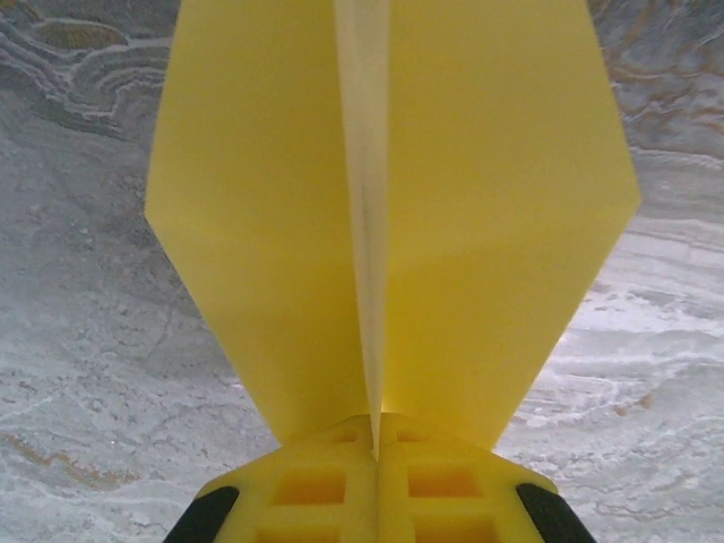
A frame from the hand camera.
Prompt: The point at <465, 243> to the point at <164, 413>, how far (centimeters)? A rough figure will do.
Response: Around 9 cm.

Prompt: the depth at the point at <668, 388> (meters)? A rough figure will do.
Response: 0.13 m.

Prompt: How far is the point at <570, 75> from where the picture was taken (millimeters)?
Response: Around 76 mm.

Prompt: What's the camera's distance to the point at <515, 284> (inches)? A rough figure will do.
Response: 3 in, roughly.

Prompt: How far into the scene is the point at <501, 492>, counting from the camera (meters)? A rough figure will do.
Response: That's 0.06 m.

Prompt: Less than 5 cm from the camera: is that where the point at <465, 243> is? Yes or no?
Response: No.

